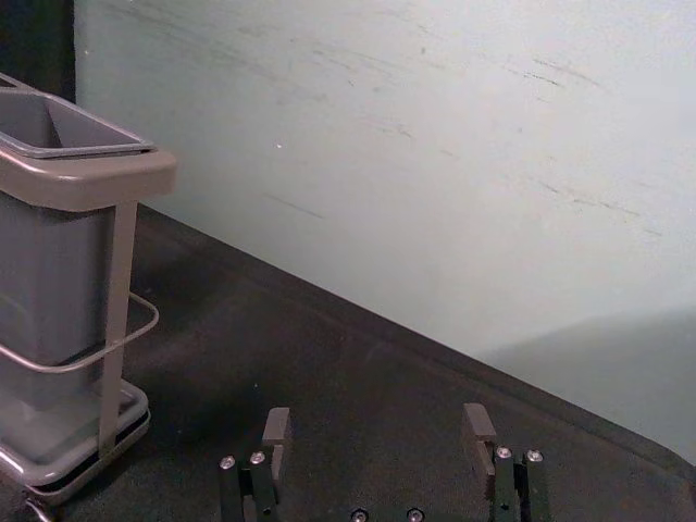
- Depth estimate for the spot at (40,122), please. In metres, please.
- 0.185m
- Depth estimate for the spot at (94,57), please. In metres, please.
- 0.777m
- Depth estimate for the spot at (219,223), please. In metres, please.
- 0.818m
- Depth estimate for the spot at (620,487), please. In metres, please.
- 0.323m
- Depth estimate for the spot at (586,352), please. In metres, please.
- 0.687m
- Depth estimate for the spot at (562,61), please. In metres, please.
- 0.561m
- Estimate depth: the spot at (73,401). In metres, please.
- 0.206m
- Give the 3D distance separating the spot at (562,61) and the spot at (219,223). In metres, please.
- 0.619m
